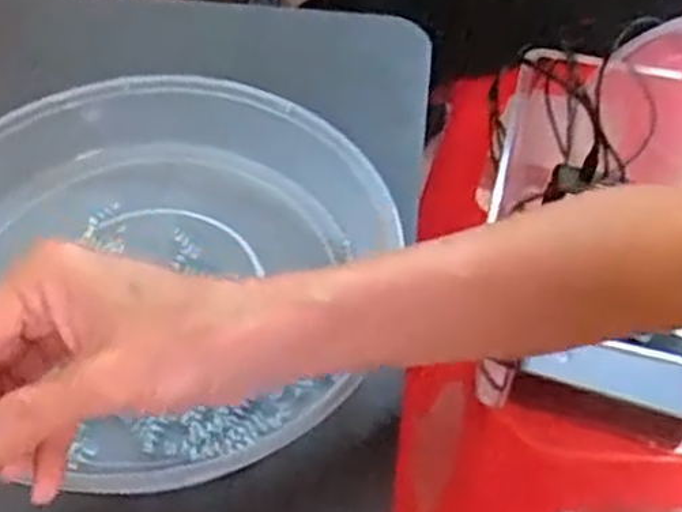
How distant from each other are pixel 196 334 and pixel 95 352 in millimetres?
34

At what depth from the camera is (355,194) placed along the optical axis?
0.463 meters

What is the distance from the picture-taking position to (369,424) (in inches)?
16.21

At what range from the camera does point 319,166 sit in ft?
1.561

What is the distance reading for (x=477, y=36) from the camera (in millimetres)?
1037

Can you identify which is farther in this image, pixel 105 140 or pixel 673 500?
pixel 673 500

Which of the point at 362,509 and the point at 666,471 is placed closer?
the point at 362,509

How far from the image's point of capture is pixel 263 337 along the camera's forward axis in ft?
1.007

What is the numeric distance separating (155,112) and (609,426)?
43.9cm

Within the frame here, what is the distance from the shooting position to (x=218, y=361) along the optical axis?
0.991 ft

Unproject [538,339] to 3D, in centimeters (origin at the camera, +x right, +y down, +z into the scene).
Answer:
(8.1, 3.5, 38.3)

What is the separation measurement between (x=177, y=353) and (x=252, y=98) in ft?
0.726

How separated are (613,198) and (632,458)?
0.416 meters

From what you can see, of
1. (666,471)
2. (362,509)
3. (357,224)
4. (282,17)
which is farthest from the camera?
(666,471)

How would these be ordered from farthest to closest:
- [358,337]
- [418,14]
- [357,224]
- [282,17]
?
1. [418,14]
2. [282,17]
3. [357,224]
4. [358,337]

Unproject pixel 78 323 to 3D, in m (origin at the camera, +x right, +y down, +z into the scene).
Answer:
(-0.087, 0.022, 0.299)

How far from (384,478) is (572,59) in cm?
52.3

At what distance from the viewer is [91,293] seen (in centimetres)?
30.0

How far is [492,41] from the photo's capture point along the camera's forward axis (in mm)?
1039

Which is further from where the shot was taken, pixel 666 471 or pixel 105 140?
pixel 666 471

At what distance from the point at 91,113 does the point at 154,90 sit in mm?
36

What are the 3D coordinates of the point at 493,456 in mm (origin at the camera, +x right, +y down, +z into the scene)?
(124, 164, 756)

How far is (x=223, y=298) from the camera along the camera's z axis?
30.7cm
